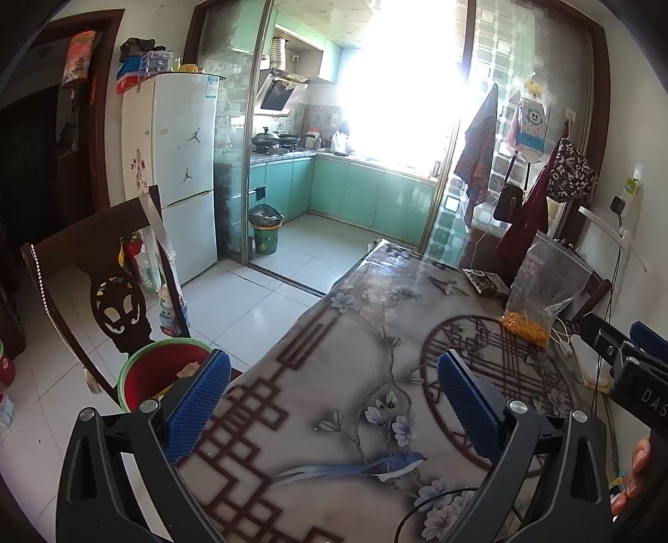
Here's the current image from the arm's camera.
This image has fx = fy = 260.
Q: Does the spot at (310, 322) or the spot at (316, 371) sit farther from the camera?
A: The spot at (310, 322)
Q: Where in the image do you see a dark packet, and how far from the camera (in feet)?
A: (486, 282), 2 ft
Q: Is the spot at (330, 196) more in the foreground than the table at pixel (334, 342)? Return a boolean.
A: False
